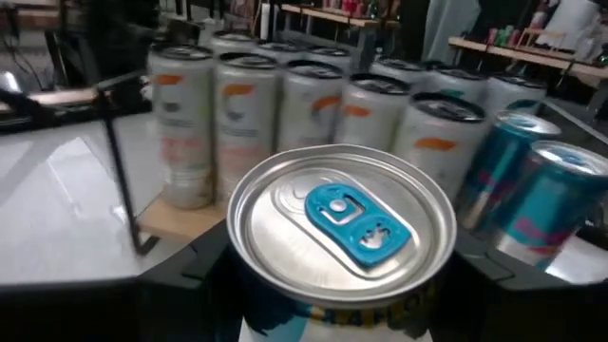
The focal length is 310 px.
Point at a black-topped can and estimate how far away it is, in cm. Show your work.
Pixel: (442, 131)
Opposite edges: (402, 121), (472, 156)
Size in pixels = sqrt((472 - 402)**2 + (156 - 121)**2) = 78 px
Actual size ~ 5.9 cm
Distance = focal length * actual size / size in pixels = 310 * 5.9 / 78 = 23.4 cm
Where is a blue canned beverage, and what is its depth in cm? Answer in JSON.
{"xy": [560, 189], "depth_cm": 21.3}
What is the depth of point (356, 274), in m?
0.062
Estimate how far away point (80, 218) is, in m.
0.353
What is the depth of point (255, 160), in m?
0.281
